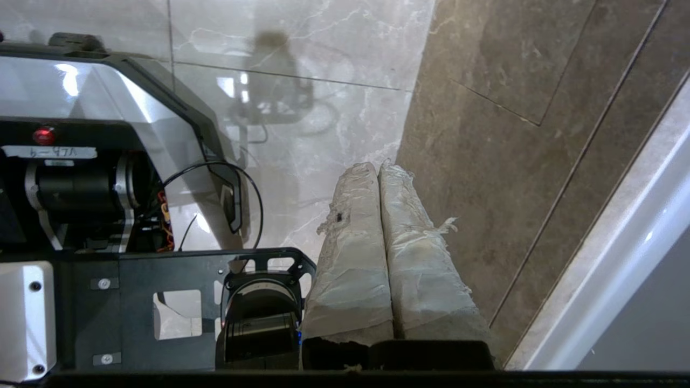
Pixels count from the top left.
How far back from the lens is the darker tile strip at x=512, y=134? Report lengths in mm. 548 mm
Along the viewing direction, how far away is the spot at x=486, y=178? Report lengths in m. 0.607 m
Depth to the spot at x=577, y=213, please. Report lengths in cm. 43.0 cm
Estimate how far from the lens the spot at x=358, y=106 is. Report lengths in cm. 87.5 cm
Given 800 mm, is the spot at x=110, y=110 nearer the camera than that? yes
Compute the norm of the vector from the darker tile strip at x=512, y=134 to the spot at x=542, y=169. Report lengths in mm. 86 mm
